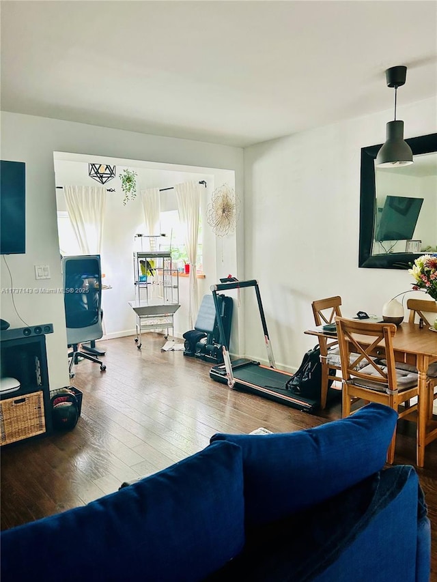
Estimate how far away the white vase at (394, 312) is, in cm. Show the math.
Endpoints: (396, 298), (396, 325)
True span: about 20.8 cm
Span in pixels = 325 - 298 = 27 px
Focal length: about 410 px
Distance from the camera = focal length * true span / span in pixels = 410 * 20.8 / 27 = 315.9 cm
